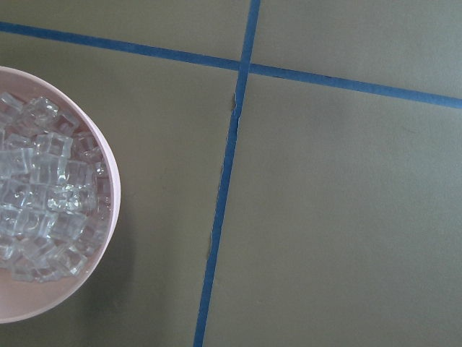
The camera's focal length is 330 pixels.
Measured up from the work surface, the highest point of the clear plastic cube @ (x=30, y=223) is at 63 mm.
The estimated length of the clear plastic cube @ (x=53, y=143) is 33 mm.
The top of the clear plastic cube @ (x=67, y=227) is 61 mm above the work surface.
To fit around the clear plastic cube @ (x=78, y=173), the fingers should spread 21 mm.
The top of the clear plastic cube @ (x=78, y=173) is 57 mm above the work surface.
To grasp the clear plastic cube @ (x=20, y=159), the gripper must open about 18 mm.
